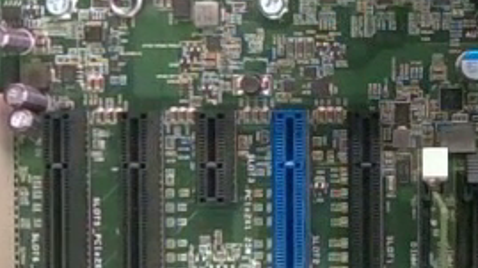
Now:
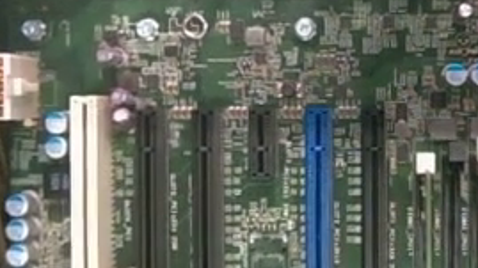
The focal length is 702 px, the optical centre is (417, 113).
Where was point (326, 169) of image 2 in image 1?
[300, 191]
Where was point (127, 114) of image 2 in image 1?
[29, 118]
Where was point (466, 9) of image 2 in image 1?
out of view
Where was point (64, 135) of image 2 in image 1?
out of view
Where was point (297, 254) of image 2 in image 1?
out of view
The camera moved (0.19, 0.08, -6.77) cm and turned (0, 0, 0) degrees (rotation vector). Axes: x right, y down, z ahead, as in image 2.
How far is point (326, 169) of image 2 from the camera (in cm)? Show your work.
In image 1: (300, 191)
Lens distortion: small
With the camera's turn undone = (300, 191) rotated by (0, 0, 0) degrees = (300, 191)
Shift in x = 300 - 326 = -26 px
Pixels from centre = 300 - 417 = -117 px
Depth = (focal length * move right - pixels from centre * move ahead) / shift = (702 * 0.19 - (-117) * (-6.77)) / (-26) = (133.38 - 792.09) / (-26) = -658.71 / (-26) = 25.3 cm
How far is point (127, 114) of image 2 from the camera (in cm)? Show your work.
In image 1: (29, 118)
Lens distortion: small
With the camera's turn undone = (29, 118) rotated by (0, 0, 0) degrees = (29, 118)
Shift in x = 29 - 127 = -98 px
Pixels from centre = 29 - 417 = -388 px
Depth = (focal length * move right - pixels from centre * move ahead) / shift = (702 * 0.19 - (-388) * (-6.77)) / (-98) = (133.38 - 2626.76) / (-98) = -2493.38 / (-98) = 25.4 cm
